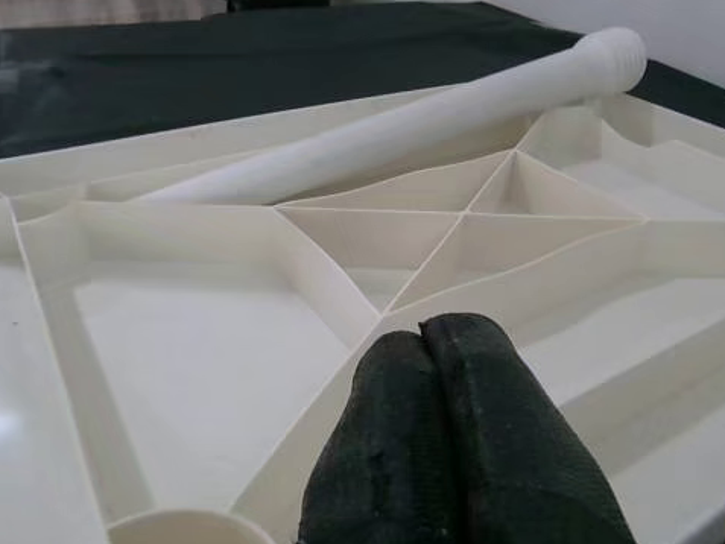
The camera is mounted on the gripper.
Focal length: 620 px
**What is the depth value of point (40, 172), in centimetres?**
About 30.6 cm from the camera.

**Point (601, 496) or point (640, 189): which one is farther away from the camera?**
Point (640, 189), by depth.

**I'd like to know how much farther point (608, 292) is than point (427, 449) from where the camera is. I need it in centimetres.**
That's about 19.5 cm.

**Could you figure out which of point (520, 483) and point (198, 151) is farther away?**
That's point (198, 151).

